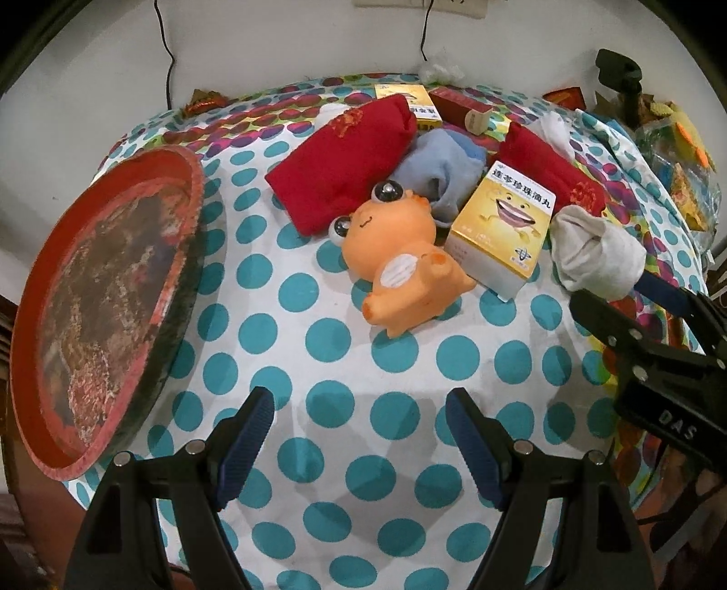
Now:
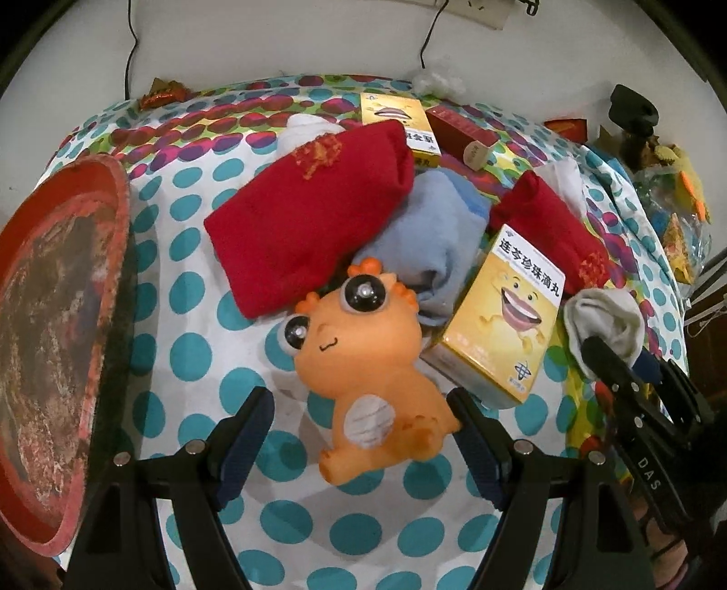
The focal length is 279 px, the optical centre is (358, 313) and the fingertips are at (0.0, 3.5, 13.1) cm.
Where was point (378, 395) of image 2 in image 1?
[405, 253]
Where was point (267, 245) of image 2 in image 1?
[316, 182]
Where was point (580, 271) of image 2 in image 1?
[571, 197]
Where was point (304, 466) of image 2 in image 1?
[349, 347]
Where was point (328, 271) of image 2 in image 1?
[361, 194]
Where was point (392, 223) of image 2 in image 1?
[405, 159]
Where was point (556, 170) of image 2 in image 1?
[542, 123]
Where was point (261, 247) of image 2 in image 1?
[311, 184]
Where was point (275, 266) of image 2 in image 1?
[322, 196]
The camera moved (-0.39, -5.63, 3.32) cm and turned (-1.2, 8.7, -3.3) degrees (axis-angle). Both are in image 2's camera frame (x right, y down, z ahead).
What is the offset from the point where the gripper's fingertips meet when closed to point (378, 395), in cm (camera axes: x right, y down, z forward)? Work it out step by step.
Same point in image 1: (405, 253)
Lens distortion: small
With the camera's turn undone = (405, 253) rotated by (1.2, -8.7, 3.3) degrees = (366, 249)
Parallax in y = 249 − 395 = -146 px
Pixels from centre = 249 − 313 = -64 px
Depth = (focal length × move down − pixels from centre × move ahead) ÷ parallax = (279 × (-5.63) − (-64) × 3.32) ÷ (-146) = (-1570.77 − (-212.48)) ÷ (-146) = -1358.29 ÷ (-146) = 9.3 cm
Right of the camera = (x − centre x) × depth ÷ focal length = (378 − 358) × 9.3 ÷ 279 = 0.7 cm
Down from the camera = (y − centre y) × depth ÷ focal length = (395 − 313) × 9.3 ÷ 279 = 2.7 cm
From the fingertips = (right, down, depth) − fingertips = (0.7, 2.7, 9.3) − (0.0, 3.5, 13.1) = (0.7, -0.8, -3.8) cm
Between the fingers? maybe
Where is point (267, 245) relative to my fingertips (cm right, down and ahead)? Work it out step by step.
Same point in image 1: (316, 182)
Lens distortion: too large to triangulate
Depth by eye ≈ 11.9 cm
Right of the camera ≈ -4.1 cm
Down from the camera ≈ -3.1 cm
From the fingertips = (right, down, depth) − fingertips = (-4.1, -3.1, 11.9) − (0.0, 3.5, 13.1) = (-4.1, -6.6, -1.2) cm
Between the fingers? no
